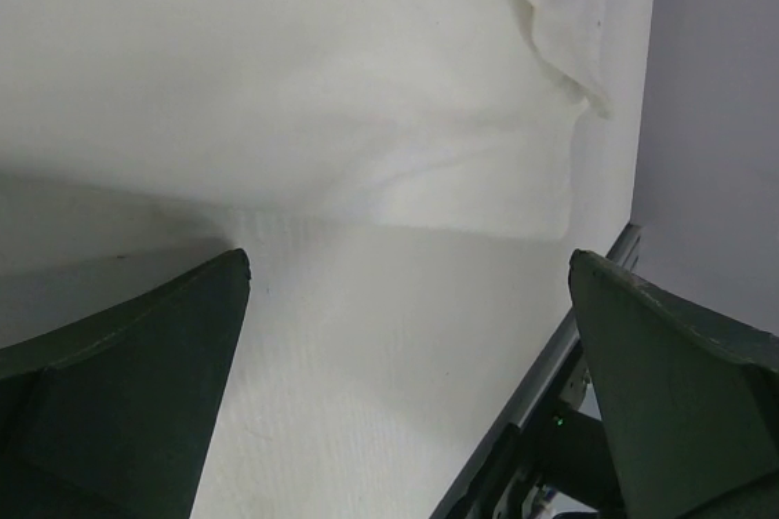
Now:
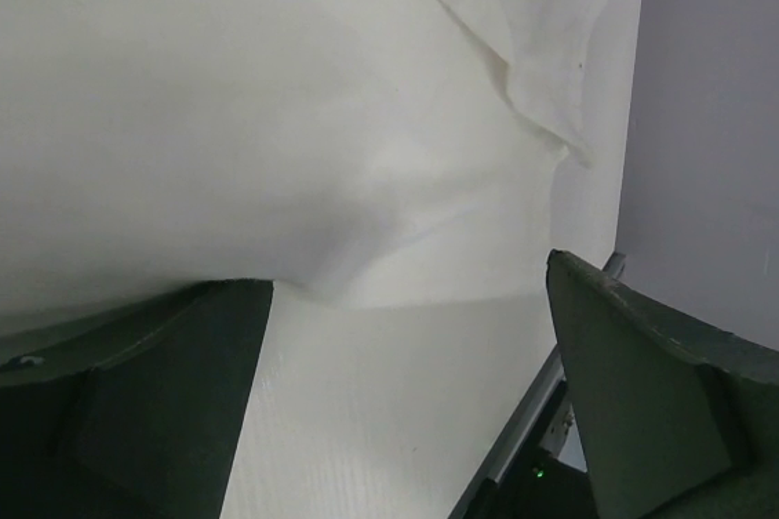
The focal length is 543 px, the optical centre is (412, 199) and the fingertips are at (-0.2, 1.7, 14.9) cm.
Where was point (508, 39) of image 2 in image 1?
out of view
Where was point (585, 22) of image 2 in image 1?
out of view
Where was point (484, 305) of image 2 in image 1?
[508, 243]
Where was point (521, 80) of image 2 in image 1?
[545, 29]
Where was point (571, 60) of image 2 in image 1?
[591, 15]
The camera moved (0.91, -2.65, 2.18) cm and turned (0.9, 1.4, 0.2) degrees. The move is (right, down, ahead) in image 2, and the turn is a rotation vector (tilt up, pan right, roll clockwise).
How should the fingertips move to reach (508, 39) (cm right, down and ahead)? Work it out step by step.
Same point in image 1: out of view, so can't triangulate
Estimated depth ≈ 23.5 cm
Right of the camera = (x - centre x) · depth / focal length = (508 - 412) · 23.5 / 543 = 4.2 cm
Down from the camera = (y - centre y) · depth / focal length = (39 - 199) · 23.5 / 543 = -6.9 cm
Offset = (right, down, depth) - fingertips = (4.2, -6.9, 23.5) - (-0.2, 1.7, 14.9) = (4.4, -8.6, 8.6) cm
Between the fingers? no
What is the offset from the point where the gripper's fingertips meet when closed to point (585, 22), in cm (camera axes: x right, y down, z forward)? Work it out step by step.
Same point in image 1: out of view, so can't triangulate
Estimated depth ≈ 32.6 cm
Right of the camera = (x - centre x) · depth / focal length = (585 - 412) · 32.6 / 543 = 10.4 cm
Down from the camera = (y - centre y) · depth / focal length = (22 - 199) · 32.6 / 543 = -10.6 cm
Offset = (right, down, depth) - fingertips = (10.4, -10.6, 32.6) - (-0.2, 1.7, 14.9) = (10.6, -12.3, 17.7) cm
Between the fingers? no
